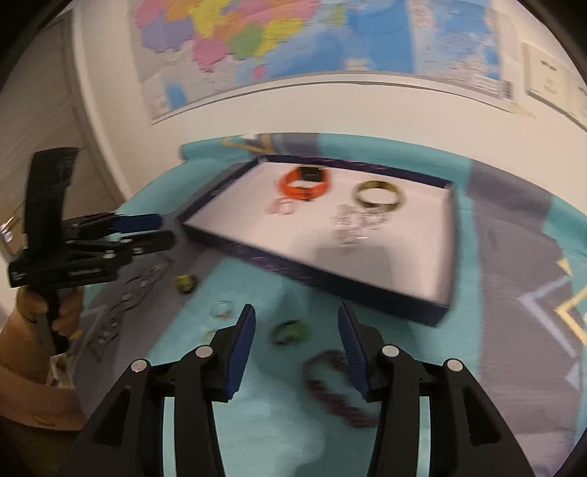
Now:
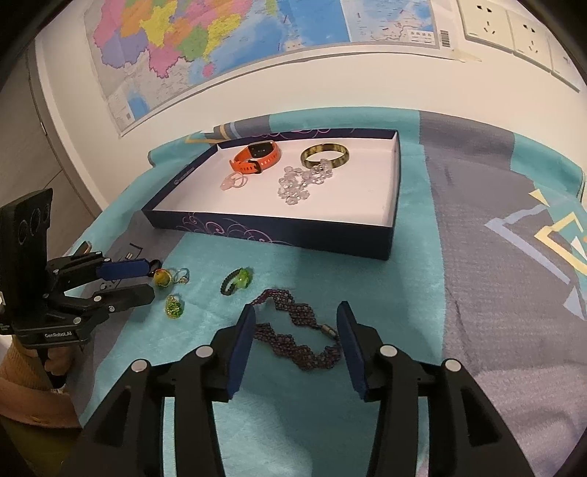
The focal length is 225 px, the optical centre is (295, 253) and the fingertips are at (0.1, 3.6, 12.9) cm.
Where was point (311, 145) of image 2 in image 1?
[364, 179]
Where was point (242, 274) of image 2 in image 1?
[299, 329]
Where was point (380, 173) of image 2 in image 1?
[432, 227]
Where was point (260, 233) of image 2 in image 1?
[314, 281]
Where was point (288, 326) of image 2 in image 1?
[341, 385]
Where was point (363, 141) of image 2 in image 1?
[416, 186]
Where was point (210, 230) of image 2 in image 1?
[256, 263]
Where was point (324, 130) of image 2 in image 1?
[378, 167]
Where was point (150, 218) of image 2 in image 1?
[185, 231]
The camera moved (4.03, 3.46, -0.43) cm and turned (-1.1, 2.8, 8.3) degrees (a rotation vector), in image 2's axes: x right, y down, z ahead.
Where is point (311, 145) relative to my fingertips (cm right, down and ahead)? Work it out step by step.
Match in image 1: (364, 179)
Lens distortion: too large to triangulate
Estimated depth: about 28.9 cm
Right of the camera: about 2.3 cm
Down from the camera: about -15.1 cm
From the fingertips = (right, down, depth) - fingertips = (2.3, -15.1, 28.9) - (0.1, 3.6, 12.9) = (2.2, -18.7, 16.0) cm
Between the fingers? no
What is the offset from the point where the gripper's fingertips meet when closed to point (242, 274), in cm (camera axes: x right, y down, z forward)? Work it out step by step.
Match in image 1: (299, 329)
Lens distortion: small
Without the rotation = (299, 329) rotated by (1.1, -2.8, -8.3) degrees = (299, 324)
Shift in x = 299 - 242 = 57 px
Pixels from centre = 299 - 295 = 4 px
Depth = (focal length * move right - pixels from centre * move ahead) / shift = (225 * 4.03 - 4 * (-0.43)) / 57 = (906.75 - (-1.72)) / 57 = 908.47 / 57 = 15.9 cm
Right of the camera = (x - centre x) * depth / focal length = (242 - 295) * 15.9 / 225 = -3.7 cm
Down from the camera = (y - centre y) * depth / focal length = (274 - 253) * 15.9 / 225 = 1.5 cm
From the fingertips = (right, down, depth) - fingertips = (-3.7, 1.5, 15.9) - (0.1, 3.6, 12.9) = (-3.8, -2.1, 3.0) cm
Between the fingers? no
